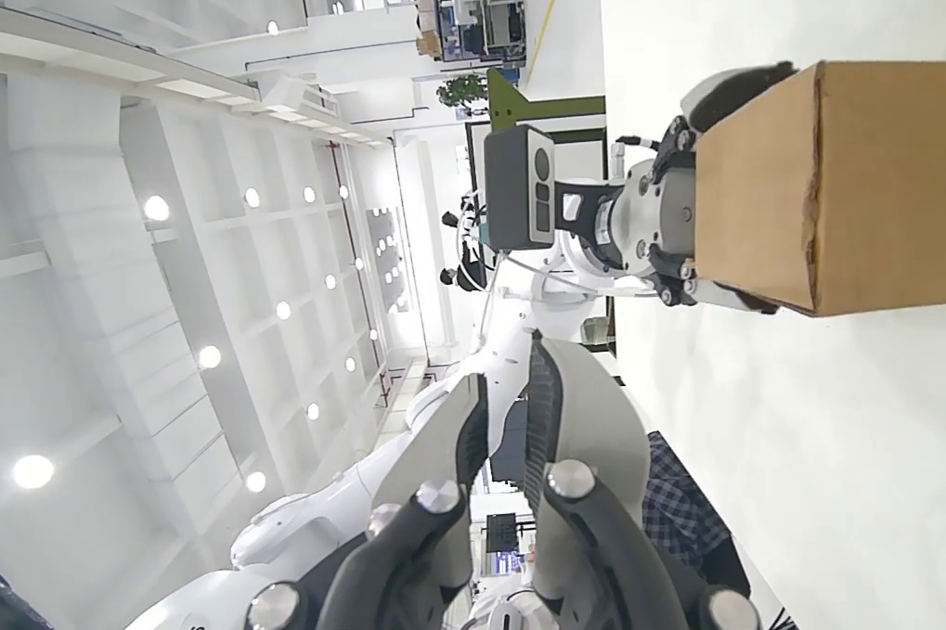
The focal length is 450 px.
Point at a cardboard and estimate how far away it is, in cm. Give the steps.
Pixel: (858, 187)
Opposite edges: (857, 62), (857, 311)
Apparent size = 311 - 62 = 249 px
Actual size: about 8.0 cm
Depth = focal length * actual size / apparent size = 450 * 8.0 / 249 = 14.5 cm
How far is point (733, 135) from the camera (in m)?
0.184
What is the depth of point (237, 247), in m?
4.670
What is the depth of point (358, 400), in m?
6.566
